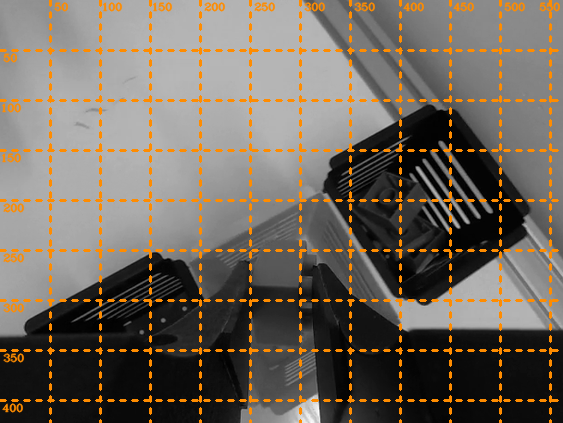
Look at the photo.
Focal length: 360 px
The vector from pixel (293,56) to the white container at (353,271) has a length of 21.6 centimetres.
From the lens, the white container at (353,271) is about 20.3 centimetres away.
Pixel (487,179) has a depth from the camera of 18.9 centimetres.
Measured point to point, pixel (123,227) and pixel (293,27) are 23.3 centimetres apart.
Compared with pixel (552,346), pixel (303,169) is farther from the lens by 26.7 centimetres.
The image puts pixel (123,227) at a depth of 28.4 centimetres.
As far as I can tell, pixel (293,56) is 32.9 centimetres from the camera.
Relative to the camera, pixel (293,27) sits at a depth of 33.7 centimetres.
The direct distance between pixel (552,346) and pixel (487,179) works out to 18.0 centimetres.
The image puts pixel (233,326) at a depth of 8.5 centimetres.
